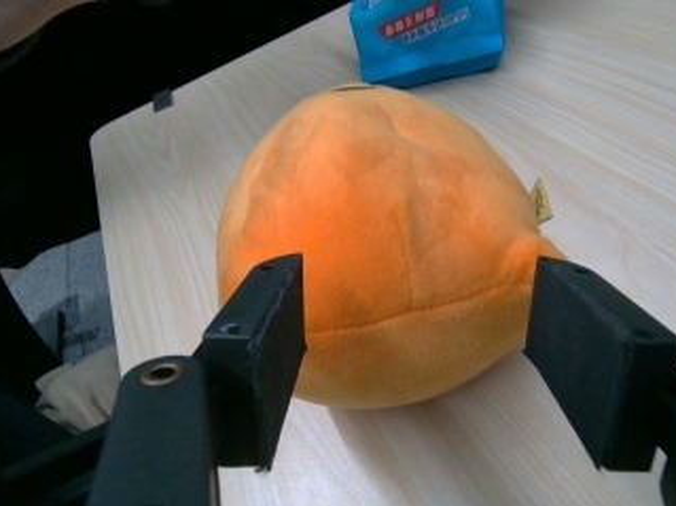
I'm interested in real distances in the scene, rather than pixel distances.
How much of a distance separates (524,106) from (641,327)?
0.277 metres

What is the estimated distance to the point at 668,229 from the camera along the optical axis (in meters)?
0.207

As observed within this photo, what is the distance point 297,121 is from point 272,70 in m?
0.382

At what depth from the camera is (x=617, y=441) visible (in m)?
0.069

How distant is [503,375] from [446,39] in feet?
0.838

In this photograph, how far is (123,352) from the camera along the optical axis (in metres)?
0.271

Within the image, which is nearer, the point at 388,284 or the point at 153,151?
the point at 388,284

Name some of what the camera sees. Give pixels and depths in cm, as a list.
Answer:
- blue pack [431,37]: 33.5 cm
- plush [401,223]: 11.2 cm

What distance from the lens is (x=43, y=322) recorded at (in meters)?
1.393

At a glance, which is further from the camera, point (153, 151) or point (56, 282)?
point (56, 282)

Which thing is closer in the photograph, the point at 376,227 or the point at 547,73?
the point at 376,227

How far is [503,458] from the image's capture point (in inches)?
6.56

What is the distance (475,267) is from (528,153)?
0.618ft

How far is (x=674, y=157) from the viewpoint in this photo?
0.235 meters

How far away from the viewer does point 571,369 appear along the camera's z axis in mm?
81

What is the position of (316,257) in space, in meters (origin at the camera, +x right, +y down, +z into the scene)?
(-0.005, 0.001, 0.114)

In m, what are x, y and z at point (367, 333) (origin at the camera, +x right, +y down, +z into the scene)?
(0.007, 0.020, 0.113)

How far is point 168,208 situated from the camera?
1.186ft
